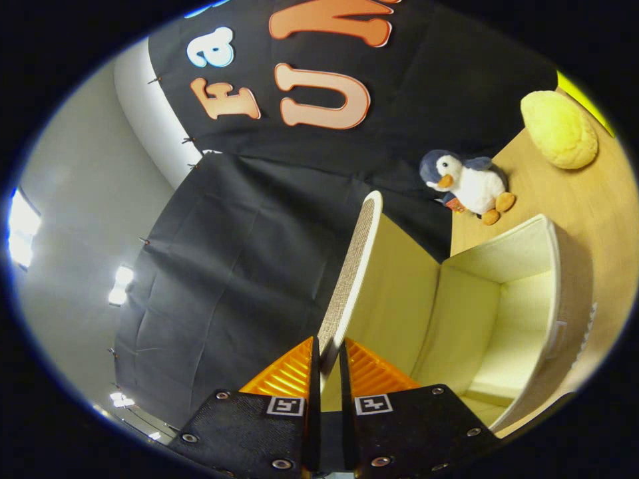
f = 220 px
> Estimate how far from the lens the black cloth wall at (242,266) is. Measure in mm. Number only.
851
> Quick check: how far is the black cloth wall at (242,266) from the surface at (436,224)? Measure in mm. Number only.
850
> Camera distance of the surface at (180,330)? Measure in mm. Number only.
709
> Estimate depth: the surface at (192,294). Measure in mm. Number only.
785
